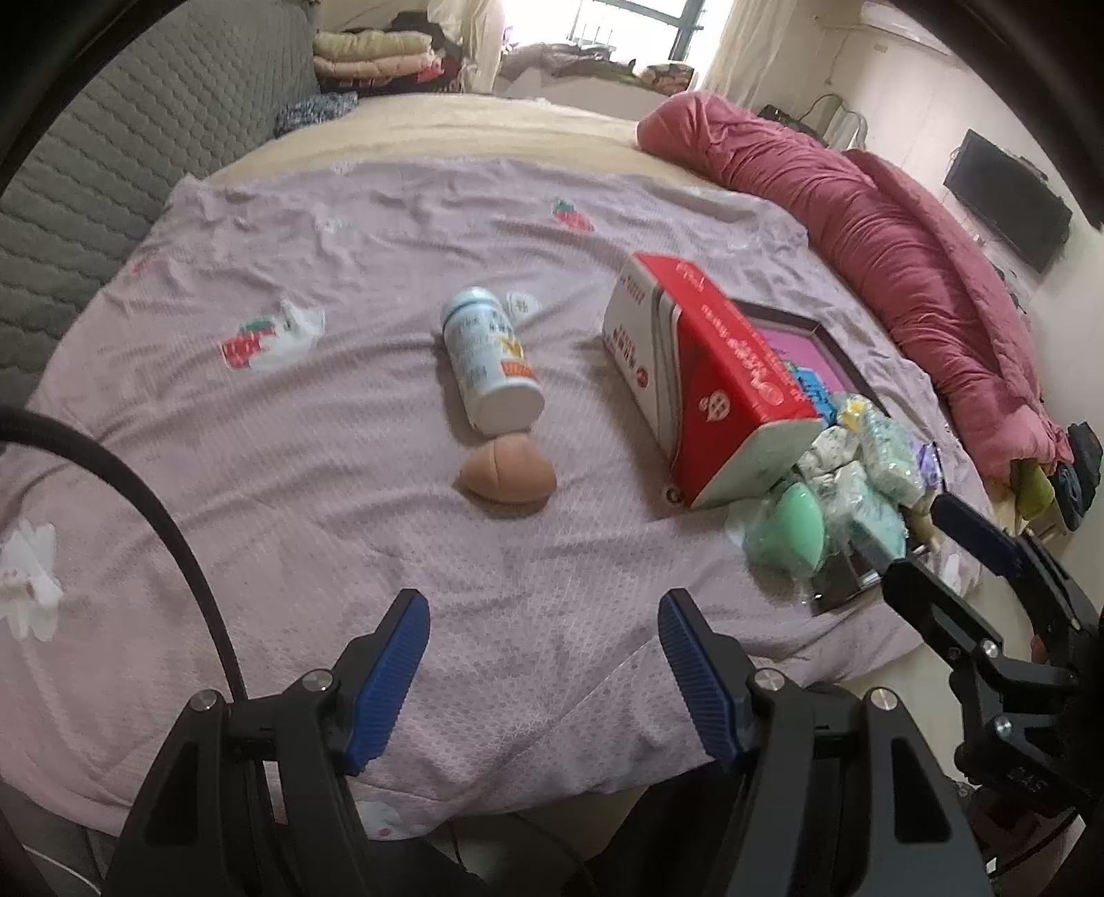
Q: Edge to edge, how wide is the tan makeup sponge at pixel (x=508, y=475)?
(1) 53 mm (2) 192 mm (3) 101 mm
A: 1
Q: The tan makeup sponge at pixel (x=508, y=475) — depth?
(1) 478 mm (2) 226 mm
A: 2
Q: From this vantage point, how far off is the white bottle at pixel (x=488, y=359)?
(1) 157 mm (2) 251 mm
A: 2
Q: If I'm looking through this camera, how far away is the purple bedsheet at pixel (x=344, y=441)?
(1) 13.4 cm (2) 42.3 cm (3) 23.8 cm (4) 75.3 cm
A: 3
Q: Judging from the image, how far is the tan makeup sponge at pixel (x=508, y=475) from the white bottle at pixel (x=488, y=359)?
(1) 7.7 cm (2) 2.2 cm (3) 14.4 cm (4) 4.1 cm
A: 1
